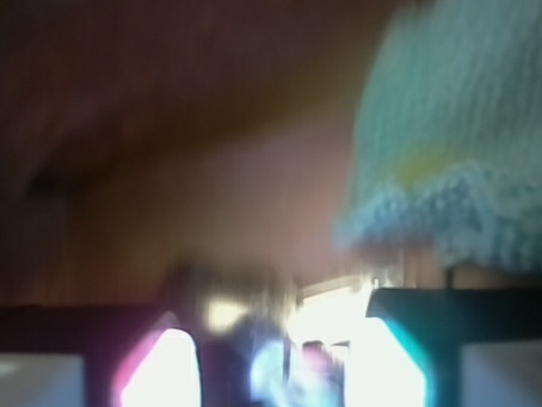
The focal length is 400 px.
The camera depth at pixel (208, 405) is eight centimetres.
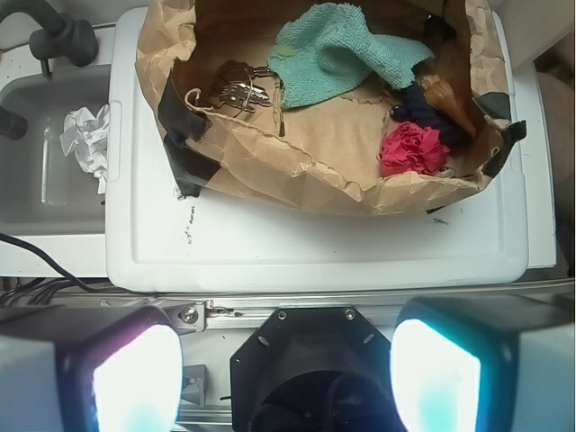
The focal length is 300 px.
The camera depth at pixel (334, 244) is twenty-eight centimetres.
